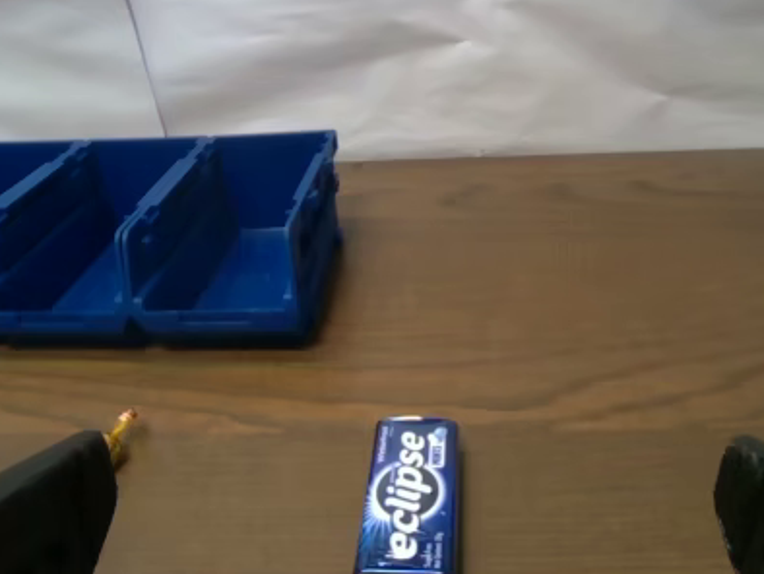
Along the viewing direction, how far away is the blue mint box at 410,532, in metres? No need to be exact.

0.25 m.

lateral/vertical alignment correction for the blue mint box at 410,532
Measure in metres. No need to be exact.

0.01 m to the left, 0.14 m down.

